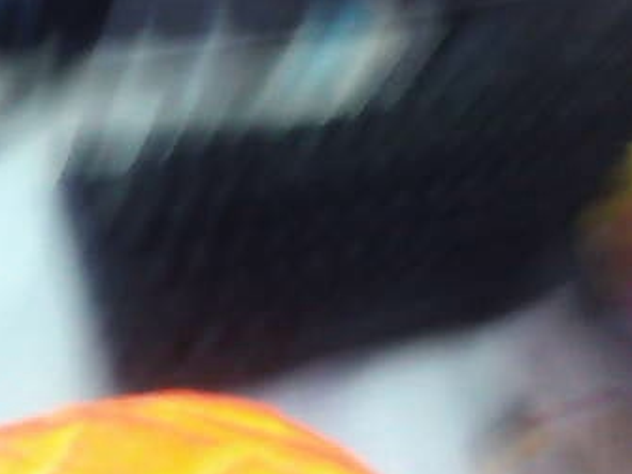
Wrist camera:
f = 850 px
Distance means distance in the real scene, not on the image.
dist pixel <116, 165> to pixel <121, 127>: 3 centimetres
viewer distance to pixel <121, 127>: 45 centimetres
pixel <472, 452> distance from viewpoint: 44 centimetres
